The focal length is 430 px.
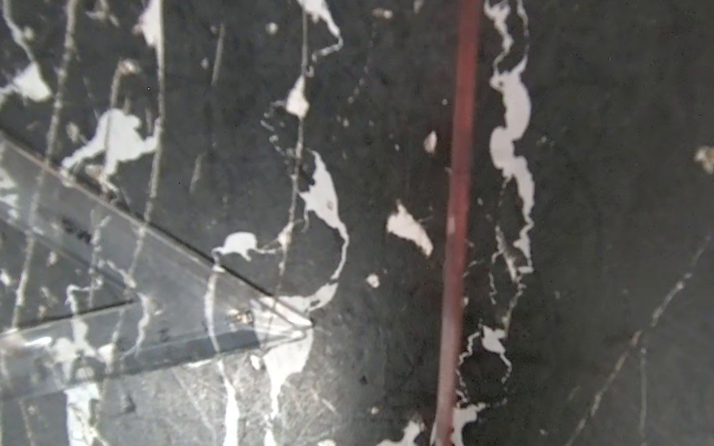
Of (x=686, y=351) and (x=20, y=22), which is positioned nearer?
(x=686, y=351)

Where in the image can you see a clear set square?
(57, 278)

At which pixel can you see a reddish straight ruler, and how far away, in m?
(462,147), 0.086 m

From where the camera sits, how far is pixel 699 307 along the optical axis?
0.08 metres

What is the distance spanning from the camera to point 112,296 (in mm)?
106

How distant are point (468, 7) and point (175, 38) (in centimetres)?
5.7

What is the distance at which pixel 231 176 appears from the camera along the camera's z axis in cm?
9.7

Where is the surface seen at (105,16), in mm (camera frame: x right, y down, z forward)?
(-47, -36, 98)

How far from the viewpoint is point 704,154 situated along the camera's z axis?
76 millimetres

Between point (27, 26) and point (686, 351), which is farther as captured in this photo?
point (27, 26)

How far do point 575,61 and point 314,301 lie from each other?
7.0 centimetres

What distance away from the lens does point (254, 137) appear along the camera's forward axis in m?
0.10

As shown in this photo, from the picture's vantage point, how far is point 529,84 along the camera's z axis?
8.2 centimetres

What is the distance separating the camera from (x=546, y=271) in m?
0.09

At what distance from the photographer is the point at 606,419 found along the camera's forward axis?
86 millimetres

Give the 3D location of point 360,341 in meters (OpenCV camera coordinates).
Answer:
(0.001, 0.025, 0.096)

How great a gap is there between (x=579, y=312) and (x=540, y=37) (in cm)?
5.3
